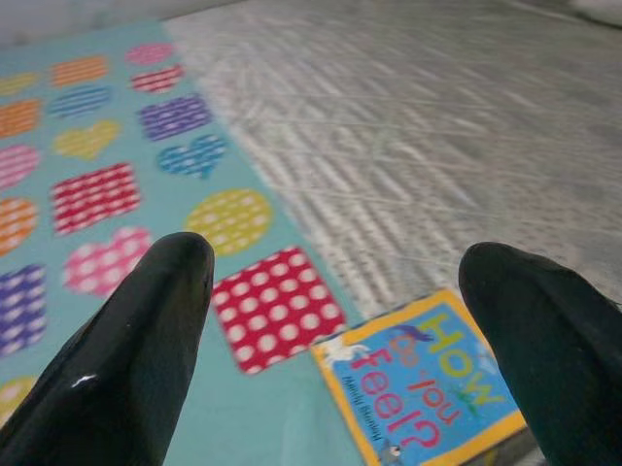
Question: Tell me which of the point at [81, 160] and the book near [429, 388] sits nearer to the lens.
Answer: The book near [429, 388]

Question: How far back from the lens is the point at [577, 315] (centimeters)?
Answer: 6 cm

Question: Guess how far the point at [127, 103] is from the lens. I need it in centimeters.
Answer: 85 cm

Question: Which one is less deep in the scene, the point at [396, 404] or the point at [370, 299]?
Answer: The point at [396, 404]

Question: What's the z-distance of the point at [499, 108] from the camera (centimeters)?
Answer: 75 cm

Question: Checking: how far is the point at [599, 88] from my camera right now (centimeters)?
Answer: 77 cm

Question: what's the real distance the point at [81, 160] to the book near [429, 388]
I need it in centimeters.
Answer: 70 cm

